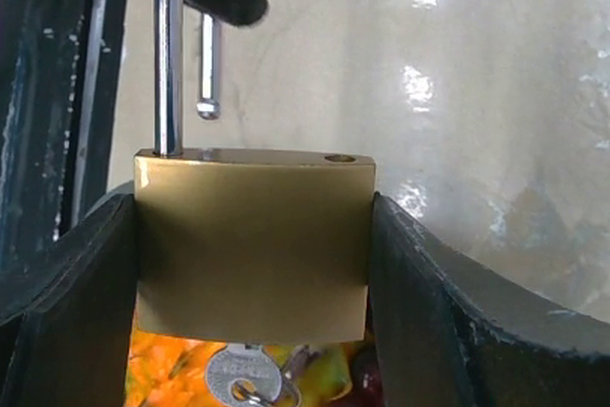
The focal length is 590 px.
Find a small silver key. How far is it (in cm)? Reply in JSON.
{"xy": [244, 376], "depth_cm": 16.3}
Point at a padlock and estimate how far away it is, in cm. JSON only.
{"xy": [254, 235], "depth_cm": 13.8}
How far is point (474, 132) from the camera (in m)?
0.28
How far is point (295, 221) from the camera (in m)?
0.14
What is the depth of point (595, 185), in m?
0.25
